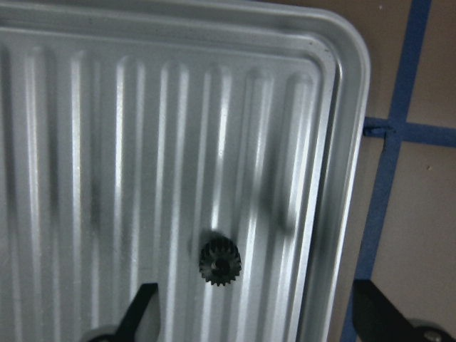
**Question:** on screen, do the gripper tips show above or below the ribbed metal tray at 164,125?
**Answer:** below

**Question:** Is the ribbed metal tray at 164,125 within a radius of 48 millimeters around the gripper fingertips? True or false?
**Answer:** false

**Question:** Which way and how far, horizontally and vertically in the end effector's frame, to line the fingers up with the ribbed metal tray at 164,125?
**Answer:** 43 millimeters to the left / 79 millimeters up

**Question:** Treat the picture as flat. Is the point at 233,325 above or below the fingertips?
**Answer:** below

